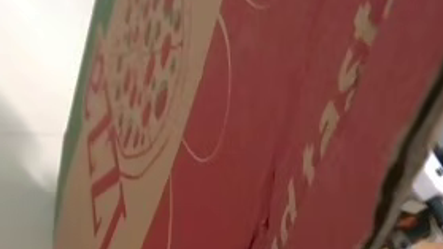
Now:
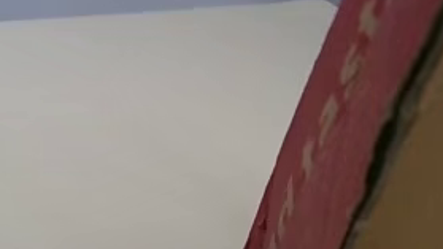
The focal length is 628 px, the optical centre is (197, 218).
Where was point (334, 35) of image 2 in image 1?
on the gripper
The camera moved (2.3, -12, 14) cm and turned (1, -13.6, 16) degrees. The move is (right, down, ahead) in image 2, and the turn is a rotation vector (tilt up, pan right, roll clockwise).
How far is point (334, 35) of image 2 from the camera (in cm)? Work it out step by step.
In image 1: it moves with the camera, so can't triangulate
Depth ≈ 7.5 cm
